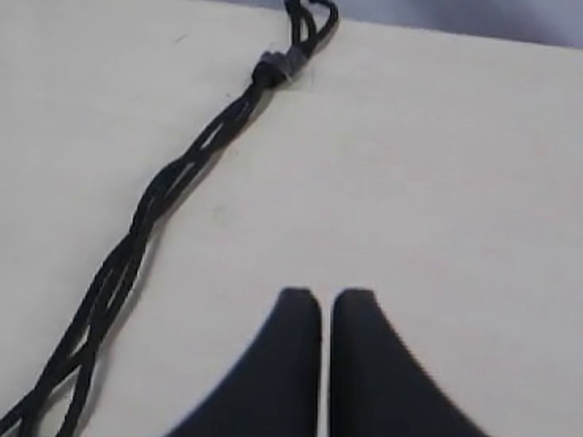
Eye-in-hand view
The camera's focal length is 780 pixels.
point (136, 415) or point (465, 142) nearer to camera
Point (136, 415).
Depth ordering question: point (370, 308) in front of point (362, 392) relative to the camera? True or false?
False.
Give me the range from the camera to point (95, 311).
About 432 millimeters.
